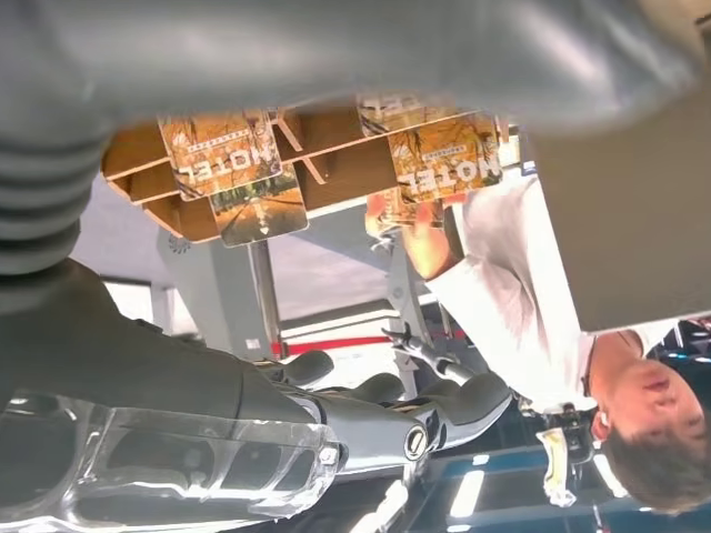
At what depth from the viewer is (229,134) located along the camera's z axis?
0.750ft

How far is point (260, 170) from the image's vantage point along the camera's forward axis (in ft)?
0.749

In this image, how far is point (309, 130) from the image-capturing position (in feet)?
0.805

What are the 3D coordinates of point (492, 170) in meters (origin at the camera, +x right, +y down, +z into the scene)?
(0.070, -0.049, 0.240)

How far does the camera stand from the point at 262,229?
277mm

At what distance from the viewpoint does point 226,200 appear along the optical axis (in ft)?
0.911

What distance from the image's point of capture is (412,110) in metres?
0.208

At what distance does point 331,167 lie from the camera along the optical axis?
0.267 meters

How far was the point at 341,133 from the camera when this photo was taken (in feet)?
0.785

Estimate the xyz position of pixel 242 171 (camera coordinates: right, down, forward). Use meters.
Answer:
(-0.052, -0.045, 0.230)

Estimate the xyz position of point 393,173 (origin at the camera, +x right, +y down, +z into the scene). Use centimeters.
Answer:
(2.1, -5.0, 25.7)

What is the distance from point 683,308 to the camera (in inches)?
11.89
